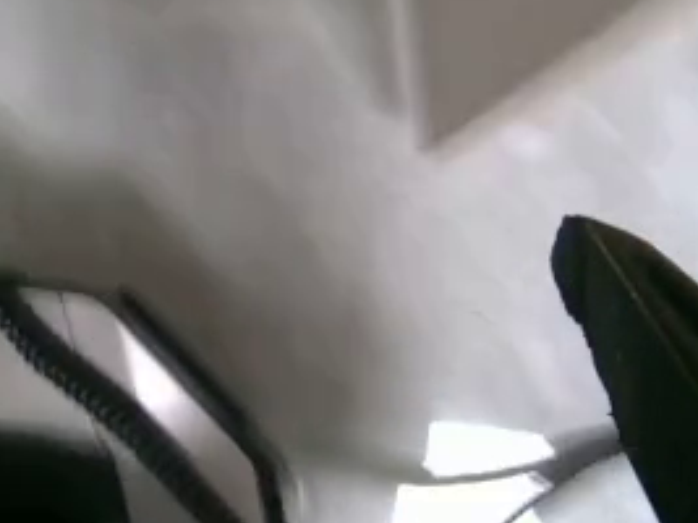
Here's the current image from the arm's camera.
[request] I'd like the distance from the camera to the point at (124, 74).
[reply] 29 inches.
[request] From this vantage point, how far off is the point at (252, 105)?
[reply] 29 inches.
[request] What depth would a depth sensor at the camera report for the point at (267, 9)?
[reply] 29 inches.
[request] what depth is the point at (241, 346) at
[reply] 30 inches.
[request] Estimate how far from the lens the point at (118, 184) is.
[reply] 29 inches.
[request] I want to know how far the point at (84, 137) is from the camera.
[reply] 29 inches.
